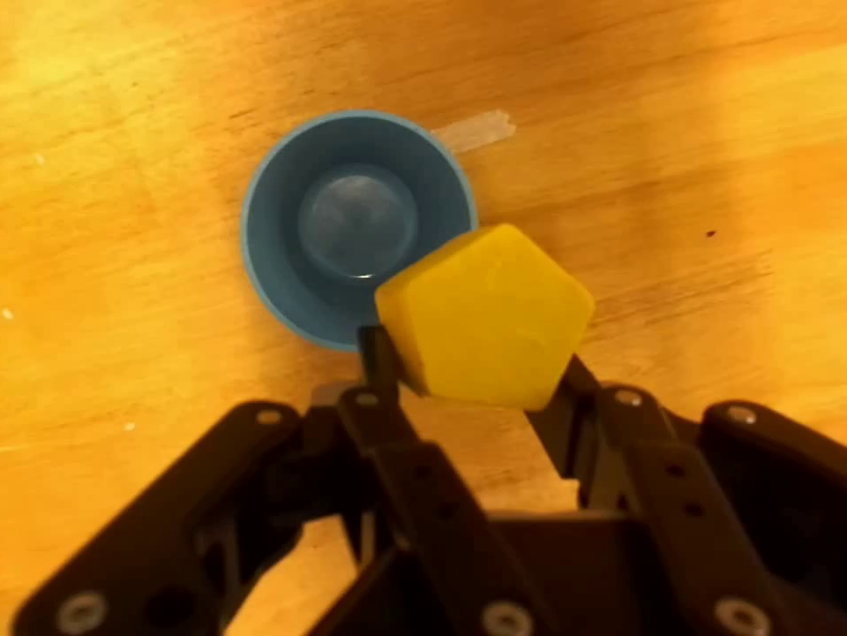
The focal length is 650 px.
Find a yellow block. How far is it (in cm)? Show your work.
Pixel: (485, 310)
Edges: (422, 391), (544, 253)
Apparent span = sqrt((544 - 422)**2 + (391 - 253)**2) = 184 px
True span ~ 3.9 cm
Distance = focal length * true span / apparent span = 650 * 3.9 / 184 = 13.8 cm
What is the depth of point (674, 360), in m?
0.301
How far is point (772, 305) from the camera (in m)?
0.296
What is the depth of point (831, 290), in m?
0.294
